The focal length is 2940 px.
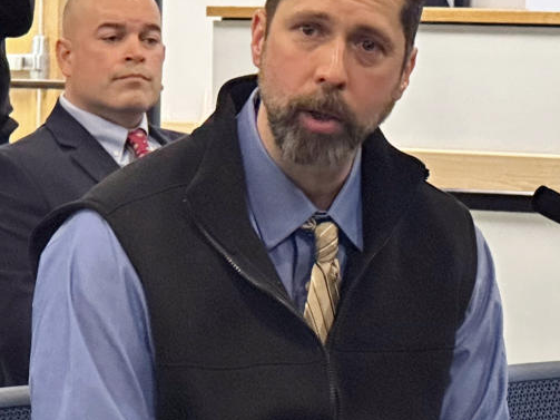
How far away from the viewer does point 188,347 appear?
9.64 feet

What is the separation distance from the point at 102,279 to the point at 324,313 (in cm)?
28

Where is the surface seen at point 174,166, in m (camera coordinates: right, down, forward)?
(-0.11, -0.05, 3.10)

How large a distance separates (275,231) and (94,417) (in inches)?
15.3

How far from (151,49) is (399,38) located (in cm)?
302

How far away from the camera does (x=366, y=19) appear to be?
3126mm

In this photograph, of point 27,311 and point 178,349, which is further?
point 27,311

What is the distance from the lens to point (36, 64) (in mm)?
9551

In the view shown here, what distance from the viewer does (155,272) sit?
2.95 m

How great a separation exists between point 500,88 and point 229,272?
493cm

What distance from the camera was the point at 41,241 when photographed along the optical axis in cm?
308

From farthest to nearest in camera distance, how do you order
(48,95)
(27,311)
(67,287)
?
(48,95) → (27,311) → (67,287)

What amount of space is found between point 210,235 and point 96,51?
123 inches

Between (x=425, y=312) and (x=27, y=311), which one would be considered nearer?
(x=425, y=312)

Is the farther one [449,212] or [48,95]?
[48,95]

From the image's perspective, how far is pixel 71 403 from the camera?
9.30 feet

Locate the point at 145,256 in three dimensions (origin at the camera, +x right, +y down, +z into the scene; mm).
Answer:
(-135, 47, 2956)

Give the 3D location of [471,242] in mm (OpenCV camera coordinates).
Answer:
(215, 36, 3314)

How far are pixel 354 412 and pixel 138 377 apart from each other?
0.27 metres

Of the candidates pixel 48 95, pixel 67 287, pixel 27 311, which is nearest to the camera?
pixel 67 287

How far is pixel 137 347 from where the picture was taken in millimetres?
2916

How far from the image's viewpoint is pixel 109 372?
9.38ft

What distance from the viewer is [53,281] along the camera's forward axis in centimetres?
294
